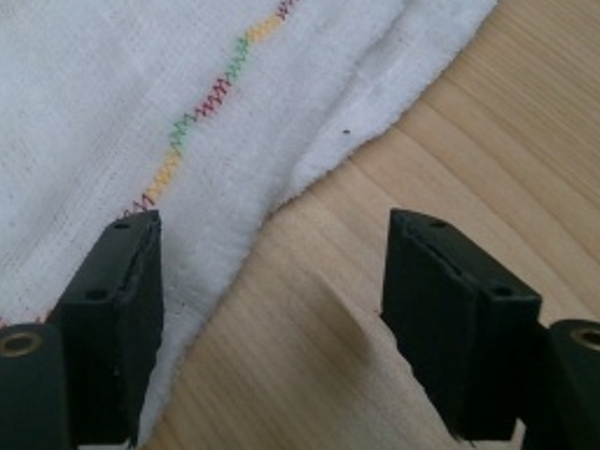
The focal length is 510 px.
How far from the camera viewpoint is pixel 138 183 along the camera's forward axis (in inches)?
4.26

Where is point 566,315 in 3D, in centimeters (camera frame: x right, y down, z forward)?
(6.4, 2.2, 13.4)

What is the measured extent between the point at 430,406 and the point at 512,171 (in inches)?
2.77

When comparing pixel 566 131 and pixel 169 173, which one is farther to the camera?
pixel 566 131

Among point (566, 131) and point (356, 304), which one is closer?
point (356, 304)

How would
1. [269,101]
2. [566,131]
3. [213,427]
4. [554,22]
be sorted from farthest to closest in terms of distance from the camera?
[554,22] > [566,131] > [269,101] > [213,427]

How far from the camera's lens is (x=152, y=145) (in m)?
0.118

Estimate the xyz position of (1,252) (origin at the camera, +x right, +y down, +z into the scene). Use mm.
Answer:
(-54, 5, 85)

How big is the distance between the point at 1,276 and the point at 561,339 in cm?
8.7

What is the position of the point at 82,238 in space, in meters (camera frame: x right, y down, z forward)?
(-0.041, 0.003, 0.092)

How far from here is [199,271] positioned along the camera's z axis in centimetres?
11.1

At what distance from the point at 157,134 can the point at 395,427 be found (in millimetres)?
85

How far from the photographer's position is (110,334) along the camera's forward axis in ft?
0.205

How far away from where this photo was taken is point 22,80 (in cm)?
11.4

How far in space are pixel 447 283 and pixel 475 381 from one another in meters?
0.014

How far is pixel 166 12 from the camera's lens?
0.429ft

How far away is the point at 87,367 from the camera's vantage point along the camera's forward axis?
6.3cm

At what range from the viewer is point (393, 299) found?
0.312 feet

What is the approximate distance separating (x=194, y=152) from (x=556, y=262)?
0.096 m

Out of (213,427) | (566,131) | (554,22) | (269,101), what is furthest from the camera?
(554,22)

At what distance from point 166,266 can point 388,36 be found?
0.325ft

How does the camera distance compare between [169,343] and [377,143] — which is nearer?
[169,343]

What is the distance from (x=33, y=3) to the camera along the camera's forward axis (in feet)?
0.396
